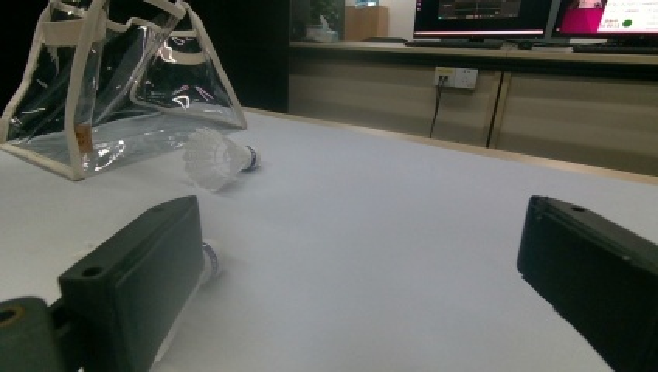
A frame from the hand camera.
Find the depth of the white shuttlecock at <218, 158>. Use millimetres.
It's about 322 mm away.
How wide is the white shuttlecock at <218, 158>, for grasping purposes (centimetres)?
I'd say 6.1 cm.
